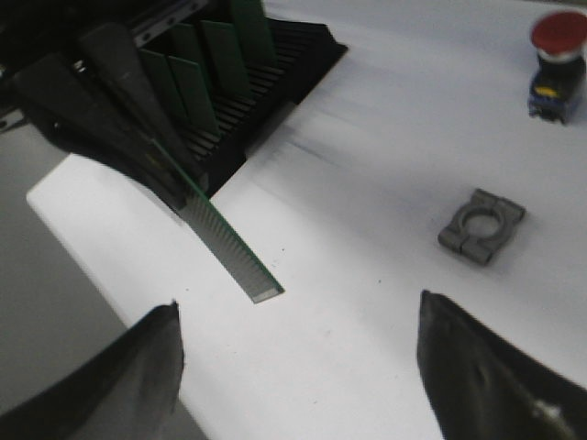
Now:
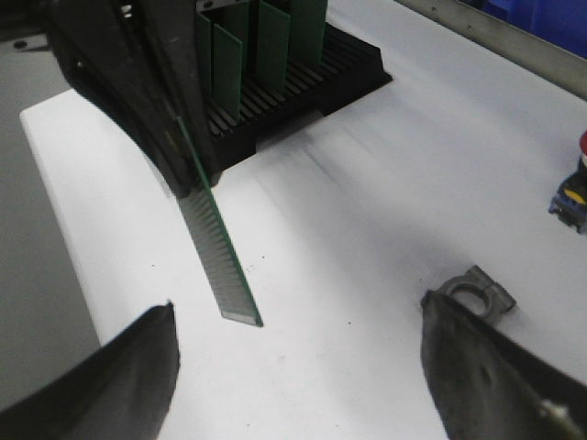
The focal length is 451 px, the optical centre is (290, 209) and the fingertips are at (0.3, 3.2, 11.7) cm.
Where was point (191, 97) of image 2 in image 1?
[157, 119]
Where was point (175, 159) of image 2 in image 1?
[162, 175]
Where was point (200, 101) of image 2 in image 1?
[167, 119]
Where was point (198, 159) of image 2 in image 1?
[182, 169]
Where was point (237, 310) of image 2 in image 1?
[261, 289]
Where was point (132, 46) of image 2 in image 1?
[93, 93]
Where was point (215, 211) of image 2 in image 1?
[216, 213]
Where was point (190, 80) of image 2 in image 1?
[151, 104]
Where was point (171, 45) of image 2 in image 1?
[124, 81]
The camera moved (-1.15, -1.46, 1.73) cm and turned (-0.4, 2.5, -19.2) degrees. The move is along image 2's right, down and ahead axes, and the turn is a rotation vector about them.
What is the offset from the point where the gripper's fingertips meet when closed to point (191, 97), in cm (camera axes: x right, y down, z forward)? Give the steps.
Match in image 1: (157, 119)
Lens distortion: small
With the camera's turn undone = (157, 119) rotated by (0.4, -2.5, 19.2) degrees = (174, 72)
Shift in y = 72 - 97 = -25 px
Pixels from centre = 72 - 209 = -137 px
Depth = (focal length * move down - pixels from centre * move ahead) / shift = (451 * (-1.46) - (-137) * 1.73) / (-25) = (-658.46 - (-237.01)) / (-25) = -421.45 / (-25) = 16.9 cm
Right of the camera = (x - centre x) * depth / focal length = (191 - 290) * 16.9 / 451 = -3.7 cm
Down from the camera = (y - centre y) * depth / focal length = (97 - 209) * 16.9 / 451 = -4.2 cm
From the fingertips = (right, down, depth) - fingertips = (-3.7, -4.2, 16.9) - (0.3, 3.2, 11.7) = (-4.0, -7.4, 5.2) cm
If I closed now, would that point be between the fingertips? no
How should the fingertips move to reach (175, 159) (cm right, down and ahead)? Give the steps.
Match in image 1: (162, 175)
Lens distortion: small
With the camera's turn undone = (162, 175) rotated by (0.4, -2.5, 19.2) degrees = (160, 127)
Shift in y = 127 - 159 = -32 px
Pixels from centre = 127 - 209 = -82 px
Depth = (focal length * move down - pixels from centre * move ahead) / shift = (451 * (-1.46) - (-82) * 1.73) / (-32) = (-658.46 - (-141.86)) / (-32) = -516.6 / (-32) = 16.1 cm
Right of the camera = (x - centre x) * depth / focal length = (175 - 290) * 16.1 / 451 = -4.1 cm
Down from the camera = (y - centre y) * depth / focal length = (159 - 209) * 16.1 / 451 = -1.8 cm
From the fingertips = (right, down, depth) - fingertips = (-4.1, -1.8, 16.1) - (0.3, 3.2, 11.7) = (-4.4, -5.0, 4.4) cm
If I closed now, would that point be between the fingertips? no
